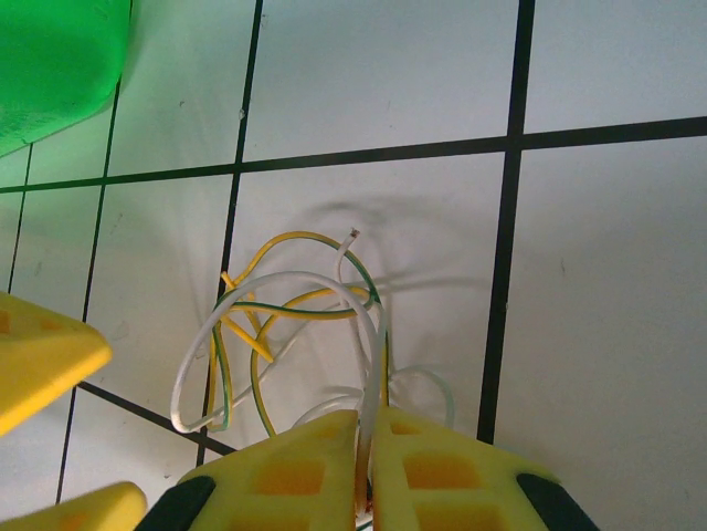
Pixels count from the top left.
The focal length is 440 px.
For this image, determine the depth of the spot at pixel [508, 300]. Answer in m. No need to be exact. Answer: 0.10 metres.
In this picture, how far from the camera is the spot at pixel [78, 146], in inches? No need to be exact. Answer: 9 inches.
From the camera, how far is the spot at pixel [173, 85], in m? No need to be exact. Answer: 0.19 metres.
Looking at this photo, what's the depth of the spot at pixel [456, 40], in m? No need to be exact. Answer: 0.12 metres.
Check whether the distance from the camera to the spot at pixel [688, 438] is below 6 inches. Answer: Yes.
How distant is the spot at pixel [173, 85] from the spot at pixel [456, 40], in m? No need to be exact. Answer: 0.13 metres.
